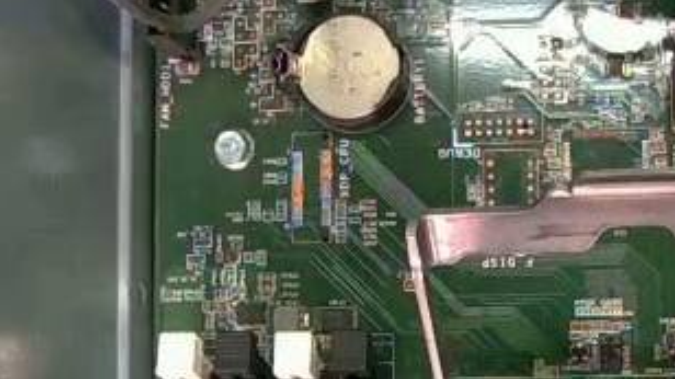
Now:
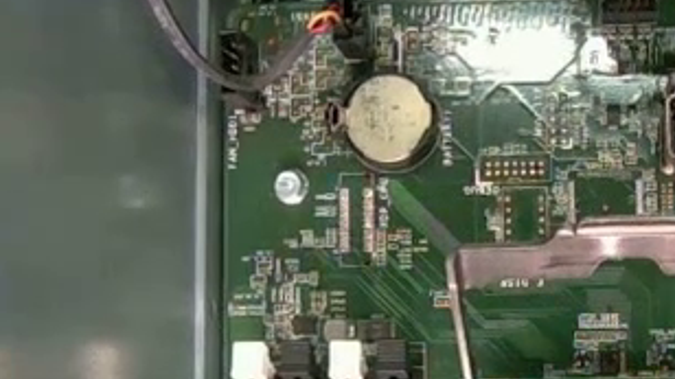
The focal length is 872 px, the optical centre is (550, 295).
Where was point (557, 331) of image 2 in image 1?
[549, 321]
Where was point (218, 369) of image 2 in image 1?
[148, 365]
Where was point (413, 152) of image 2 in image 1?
[378, 107]
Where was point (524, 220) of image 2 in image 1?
[510, 188]
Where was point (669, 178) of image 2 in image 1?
out of view
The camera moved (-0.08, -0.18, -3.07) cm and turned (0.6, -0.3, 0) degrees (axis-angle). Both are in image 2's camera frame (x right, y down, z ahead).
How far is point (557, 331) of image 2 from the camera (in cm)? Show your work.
In image 1: (549, 321)
Lens distortion: small
Corrected for the turn = (549, 321) rotated by (-0.6, 0.3, 0) degrees = (554, 330)
Shift in x = 554 - 557 = -3 px, too small to triangulate
Depth ≈ 19.6 cm
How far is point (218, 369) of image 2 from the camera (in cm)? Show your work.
In image 1: (148, 365)
Lens distortion: small
Corrected for the turn = (148, 365) rotated by (-0.6, 0.3, 0) degrees = (153, 374)
Shift in x = 153 - 218 = -65 px
Pixels from centre = 153 - 550 = -397 px
Depth = (focal length · move right - pixels from centre · move ahead) / shift = (872 · (-0.08) - (-397) · (-3.07)) / (-65) = (-69.76 - 1218.79) / (-65) = -1288.55 / (-65) = 19.8 cm
